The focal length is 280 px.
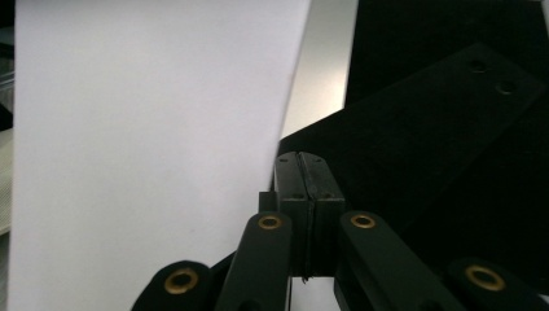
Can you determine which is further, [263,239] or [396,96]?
[396,96]

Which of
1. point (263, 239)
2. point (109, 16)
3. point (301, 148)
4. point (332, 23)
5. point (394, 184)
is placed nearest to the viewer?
point (263, 239)

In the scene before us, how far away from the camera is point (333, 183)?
8.3 cm

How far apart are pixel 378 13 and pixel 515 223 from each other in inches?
5.54

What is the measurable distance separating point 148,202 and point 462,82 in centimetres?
16.8

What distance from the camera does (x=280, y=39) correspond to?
0.583 feet

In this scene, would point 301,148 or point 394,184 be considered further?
point 301,148

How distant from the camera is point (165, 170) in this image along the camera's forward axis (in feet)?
0.487

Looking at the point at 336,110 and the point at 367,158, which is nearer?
the point at 367,158

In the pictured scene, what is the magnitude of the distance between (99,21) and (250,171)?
16.5 cm

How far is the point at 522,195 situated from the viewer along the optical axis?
100 mm

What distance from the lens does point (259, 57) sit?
0.569 ft

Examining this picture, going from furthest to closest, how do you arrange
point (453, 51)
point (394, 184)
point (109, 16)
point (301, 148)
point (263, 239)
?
point (109, 16)
point (453, 51)
point (301, 148)
point (394, 184)
point (263, 239)

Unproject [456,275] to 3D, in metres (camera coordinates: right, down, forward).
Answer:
(0.035, 0.023, 0.054)

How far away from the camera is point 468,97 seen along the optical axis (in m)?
0.131

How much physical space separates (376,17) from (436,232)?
0.455 feet

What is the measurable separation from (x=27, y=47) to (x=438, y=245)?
27.4cm

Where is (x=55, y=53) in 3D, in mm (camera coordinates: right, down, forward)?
(-151, -70, 192)

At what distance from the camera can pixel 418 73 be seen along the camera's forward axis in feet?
0.485

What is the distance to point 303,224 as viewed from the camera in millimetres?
76

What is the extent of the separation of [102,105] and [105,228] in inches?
3.01

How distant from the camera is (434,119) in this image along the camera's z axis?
0.127 meters

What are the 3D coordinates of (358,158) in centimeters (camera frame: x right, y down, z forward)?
(3.6, 0.2, 12.0)
